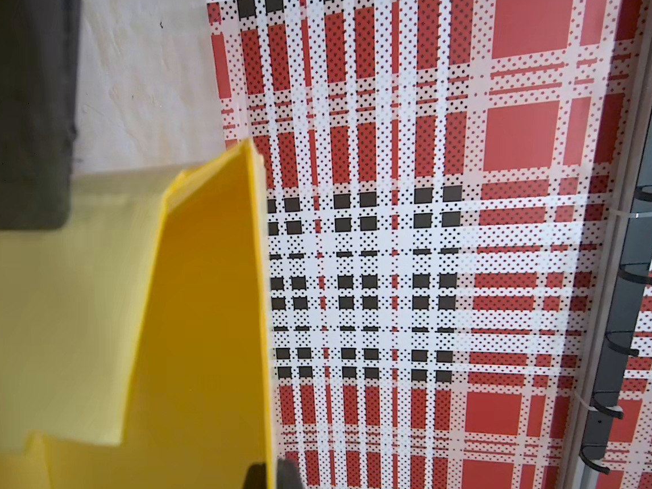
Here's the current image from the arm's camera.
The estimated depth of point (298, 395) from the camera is 61 cm.
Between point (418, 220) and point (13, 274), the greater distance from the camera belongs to point (418, 220).
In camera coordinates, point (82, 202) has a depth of 6 cm.
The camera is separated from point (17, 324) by 6 cm.
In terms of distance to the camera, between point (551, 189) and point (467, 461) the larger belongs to point (467, 461).
